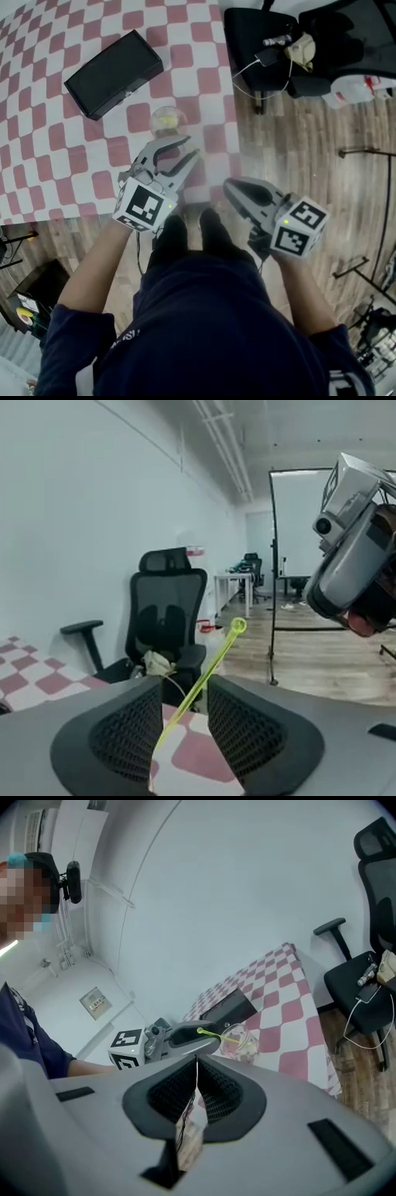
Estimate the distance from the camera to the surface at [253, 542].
464.7 centimetres, roughly.
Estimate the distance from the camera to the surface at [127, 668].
101.4 centimetres, roughly.
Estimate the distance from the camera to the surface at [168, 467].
166.0 centimetres, roughly.
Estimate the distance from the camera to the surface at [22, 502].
54.7 centimetres, roughly.
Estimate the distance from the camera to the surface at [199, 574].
110.4 centimetres, roughly.
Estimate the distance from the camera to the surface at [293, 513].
135.7 centimetres, roughly.
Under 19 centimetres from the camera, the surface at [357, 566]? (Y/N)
Y
